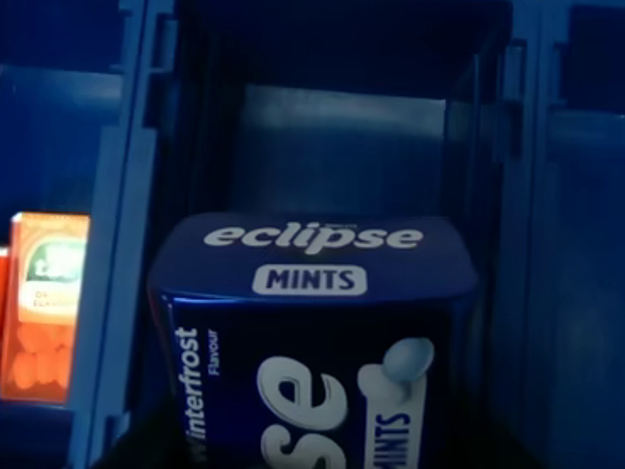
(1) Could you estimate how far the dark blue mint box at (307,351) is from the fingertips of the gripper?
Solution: Close to 4.2 centimetres.
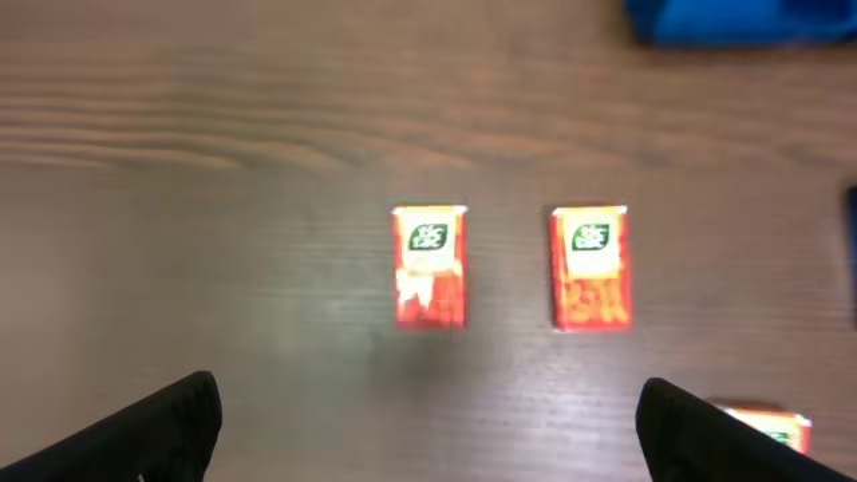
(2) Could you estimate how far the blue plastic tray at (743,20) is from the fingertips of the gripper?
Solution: Close to 25.8 centimetres.
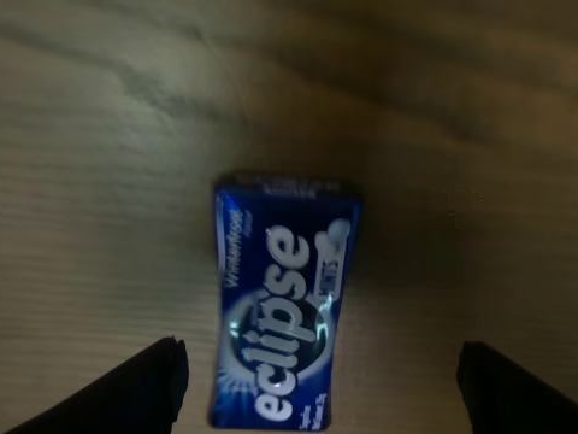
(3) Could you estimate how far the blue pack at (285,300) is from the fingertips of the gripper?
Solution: Close to 1.7 centimetres.
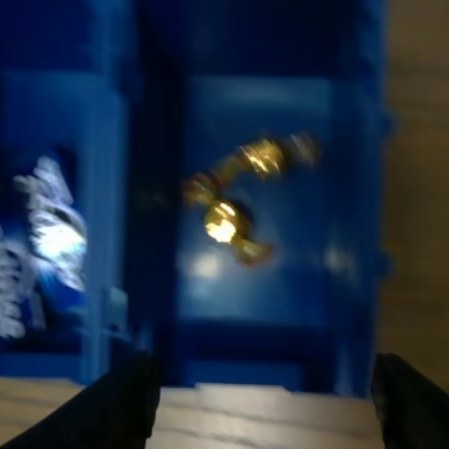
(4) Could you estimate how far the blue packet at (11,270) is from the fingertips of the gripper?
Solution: Close to 15.4 centimetres.
